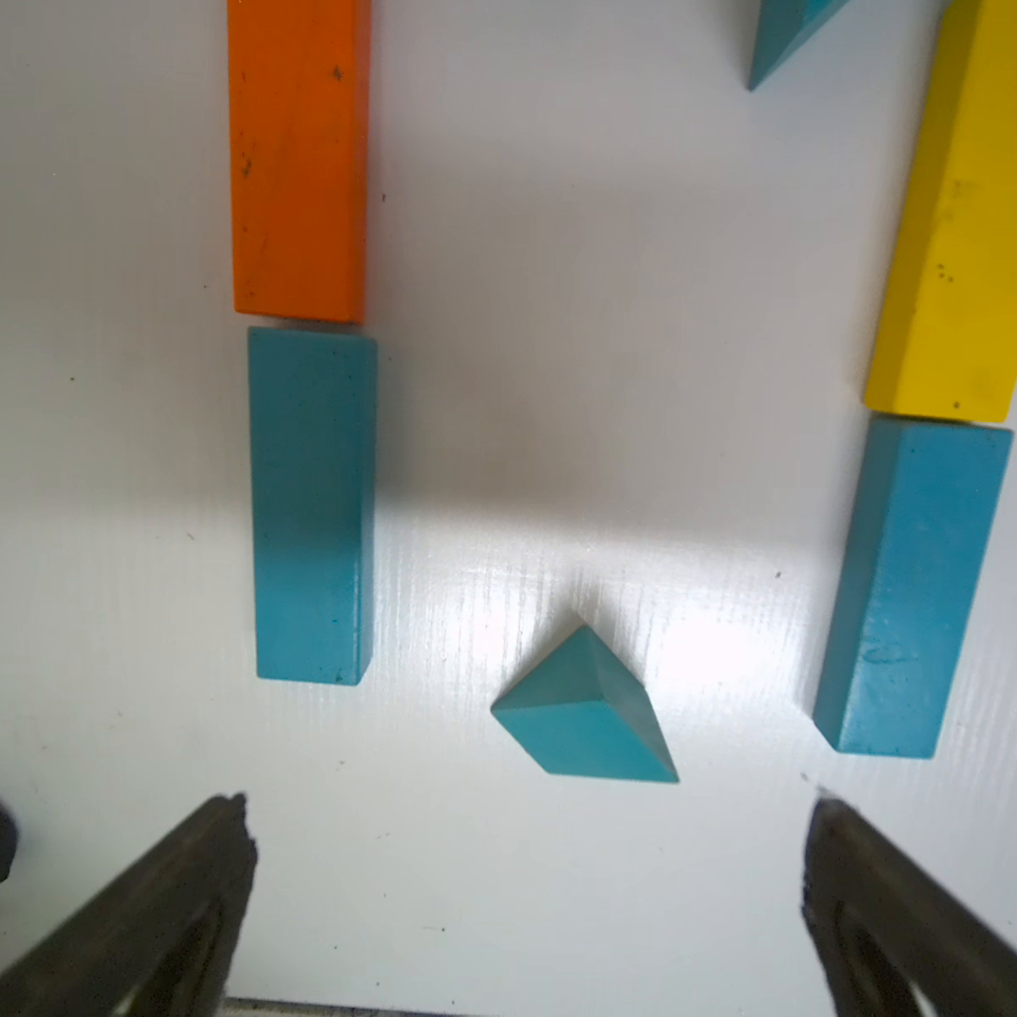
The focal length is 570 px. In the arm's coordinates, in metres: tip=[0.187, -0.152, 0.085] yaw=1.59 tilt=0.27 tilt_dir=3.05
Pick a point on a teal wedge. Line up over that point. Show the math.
Teal wedge: at (581, 714)
Going straight down, the gripper lands at: (519, 630)
Error right in the picture ≈ 0.015 m
Error up in the picture ≈ -0.007 m
Picture right, in the arm's axes = (cos(yaw), sin(yaw)) = (cos(1.59), sin(1.59)) = (-0.019, 1.000)
Picture up, in the arm's axes = (-sin(yaw), cos(yaw)) = (-1.000, -0.019)
Move = error right * picture right + error up * picture up = 0.015 * (-0.019, 1.000) + (-0.007) * (-1.000, -0.019) = (0.007, 0.015) m
New position = tip + move = (0.187, -0.152) + (0.007, 0.015) = (0.194, -0.137) m
Distance to move = sqrt(0.007^2 + 0.015^2) = 0.017 m
Already lined up (within 0.02 m)? 0.017 < 0.02, so yes
